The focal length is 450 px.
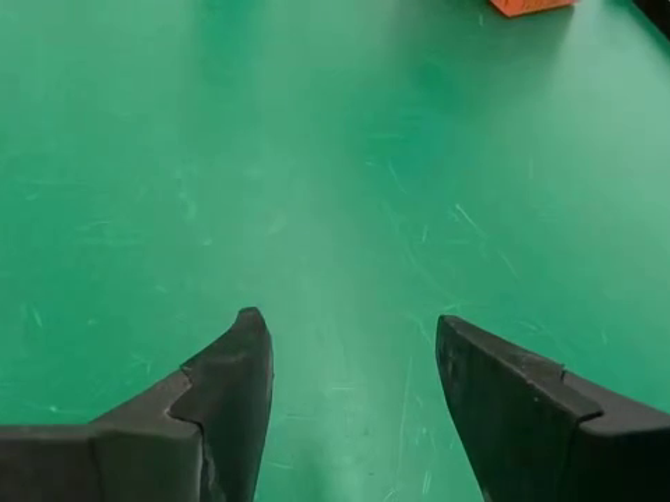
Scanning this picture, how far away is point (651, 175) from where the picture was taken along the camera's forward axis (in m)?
0.305

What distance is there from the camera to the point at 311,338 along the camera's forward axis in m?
0.202

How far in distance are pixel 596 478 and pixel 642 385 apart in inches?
7.91

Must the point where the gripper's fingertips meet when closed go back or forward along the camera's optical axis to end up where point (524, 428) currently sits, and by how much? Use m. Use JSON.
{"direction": "back", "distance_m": 0.038}

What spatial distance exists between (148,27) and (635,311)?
0.341 metres

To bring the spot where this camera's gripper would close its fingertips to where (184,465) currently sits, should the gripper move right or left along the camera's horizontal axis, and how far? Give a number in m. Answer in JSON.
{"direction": "left", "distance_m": 0.023}

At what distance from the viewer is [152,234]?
0.216m

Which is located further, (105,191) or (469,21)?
(469,21)

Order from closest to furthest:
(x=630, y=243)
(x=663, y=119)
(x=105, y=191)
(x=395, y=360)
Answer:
(x=395, y=360) < (x=105, y=191) < (x=630, y=243) < (x=663, y=119)

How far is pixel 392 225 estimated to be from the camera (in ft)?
0.802

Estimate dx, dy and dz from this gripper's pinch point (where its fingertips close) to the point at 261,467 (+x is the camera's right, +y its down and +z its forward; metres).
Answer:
(-0.034, 0.064, 0.062)

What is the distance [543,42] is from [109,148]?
1.111 ft

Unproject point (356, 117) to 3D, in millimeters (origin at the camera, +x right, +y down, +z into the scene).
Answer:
(13, -84, 285)

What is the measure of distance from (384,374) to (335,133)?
0.484ft

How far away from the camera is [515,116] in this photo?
12.34 inches

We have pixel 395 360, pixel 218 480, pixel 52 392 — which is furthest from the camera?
pixel 395 360

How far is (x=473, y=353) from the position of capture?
0.086m

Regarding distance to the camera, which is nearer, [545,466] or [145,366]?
[545,466]

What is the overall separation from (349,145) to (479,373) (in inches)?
8.07

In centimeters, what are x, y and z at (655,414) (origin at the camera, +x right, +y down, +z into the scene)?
(4.4, 2.3, 6.3)

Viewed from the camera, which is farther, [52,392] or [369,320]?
[369,320]

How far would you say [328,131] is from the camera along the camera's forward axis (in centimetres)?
27.4

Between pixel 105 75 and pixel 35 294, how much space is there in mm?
147

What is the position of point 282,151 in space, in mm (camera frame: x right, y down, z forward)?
(-30, -57, 259)

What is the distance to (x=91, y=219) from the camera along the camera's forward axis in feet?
0.702

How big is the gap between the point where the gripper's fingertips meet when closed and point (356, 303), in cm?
10.6

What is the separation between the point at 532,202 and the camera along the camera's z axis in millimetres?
272
